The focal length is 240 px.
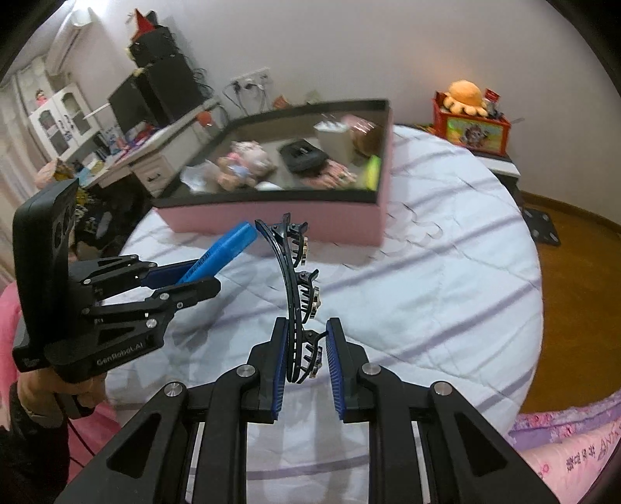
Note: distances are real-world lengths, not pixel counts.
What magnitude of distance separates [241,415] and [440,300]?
151mm

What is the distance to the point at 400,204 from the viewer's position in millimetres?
217

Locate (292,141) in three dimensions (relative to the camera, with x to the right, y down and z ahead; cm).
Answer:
(-2.0, -18.9, 33.0)

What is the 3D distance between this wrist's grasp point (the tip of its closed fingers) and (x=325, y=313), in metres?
0.046

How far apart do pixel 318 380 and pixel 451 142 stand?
101.4 cm

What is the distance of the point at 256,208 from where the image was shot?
0.678ft

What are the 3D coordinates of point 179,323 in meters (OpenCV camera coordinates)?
(-0.121, 0.055, 0.203)

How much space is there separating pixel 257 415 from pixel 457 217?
0.728ft

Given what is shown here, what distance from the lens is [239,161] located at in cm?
28.3

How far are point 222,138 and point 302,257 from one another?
34.0 centimetres

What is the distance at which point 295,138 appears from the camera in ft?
1.173

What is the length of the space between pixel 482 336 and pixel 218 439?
0.166 metres

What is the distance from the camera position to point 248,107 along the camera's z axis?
109.3 centimetres

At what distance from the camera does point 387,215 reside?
21.4 centimetres

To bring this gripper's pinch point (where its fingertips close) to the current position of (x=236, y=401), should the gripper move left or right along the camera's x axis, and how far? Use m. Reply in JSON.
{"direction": "left", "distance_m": 0.022}

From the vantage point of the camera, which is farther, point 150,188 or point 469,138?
point 150,188

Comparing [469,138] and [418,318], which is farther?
[469,138]

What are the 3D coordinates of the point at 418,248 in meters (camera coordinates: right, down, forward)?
(0.093, -0.014, 0.184)

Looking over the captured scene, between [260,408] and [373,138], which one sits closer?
[260,408]

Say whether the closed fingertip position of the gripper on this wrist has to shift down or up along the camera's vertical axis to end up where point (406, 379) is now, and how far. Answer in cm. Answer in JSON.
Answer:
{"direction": "down", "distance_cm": 3.6}

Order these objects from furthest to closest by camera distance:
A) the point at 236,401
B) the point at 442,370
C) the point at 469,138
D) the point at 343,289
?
the point at 469,138 → the point at 343,289 → the point at 442,370 → the point at 236,401

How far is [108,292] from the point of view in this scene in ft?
0.462

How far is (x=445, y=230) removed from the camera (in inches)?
7.31

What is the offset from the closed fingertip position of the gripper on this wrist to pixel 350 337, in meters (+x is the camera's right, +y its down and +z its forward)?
(0.030, 0.013, 0.029)

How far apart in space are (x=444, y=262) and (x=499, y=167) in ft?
2.869

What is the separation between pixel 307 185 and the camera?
235 millimetres

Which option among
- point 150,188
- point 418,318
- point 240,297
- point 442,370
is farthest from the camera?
point 150,188
